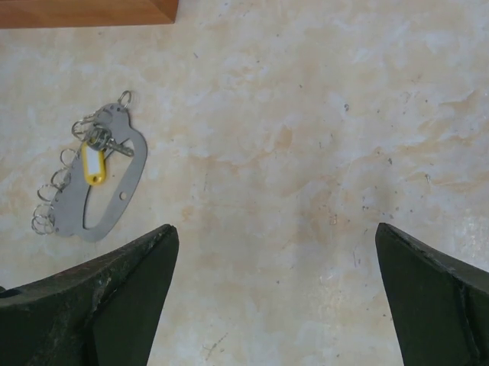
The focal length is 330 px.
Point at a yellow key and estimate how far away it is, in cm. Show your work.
Location: (91, 155)
Opposite edges: (91, 148), (96, 185)
Span in pixels = sqrt((96 - 91)^2 + (185 - 148)^2) = 37 px
Physical span: about 4.0 cm
Distance from the camera = focal length * physical span / span in pixels = 330 * 4.0 / 37 = 35.7 cm
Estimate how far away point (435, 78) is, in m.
0.25
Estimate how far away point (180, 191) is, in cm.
30.8
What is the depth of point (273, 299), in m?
0.27
